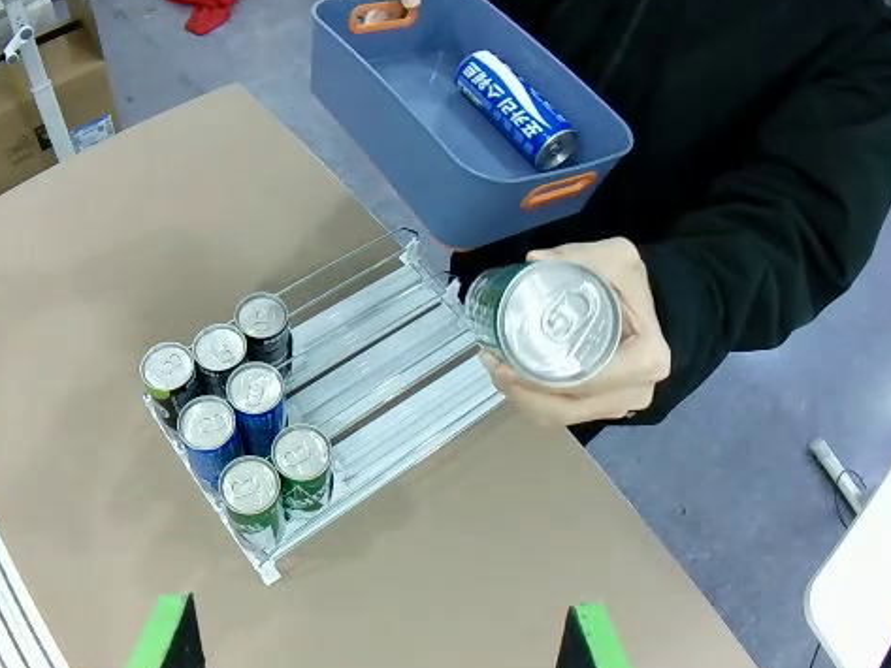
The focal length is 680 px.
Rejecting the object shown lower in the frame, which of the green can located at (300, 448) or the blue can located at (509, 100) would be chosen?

The blue can

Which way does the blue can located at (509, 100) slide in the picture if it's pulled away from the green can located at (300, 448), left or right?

Right

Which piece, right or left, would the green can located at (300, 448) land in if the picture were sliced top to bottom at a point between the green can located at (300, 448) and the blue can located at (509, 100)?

Left

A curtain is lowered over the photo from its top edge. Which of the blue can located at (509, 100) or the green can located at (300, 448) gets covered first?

The blue can

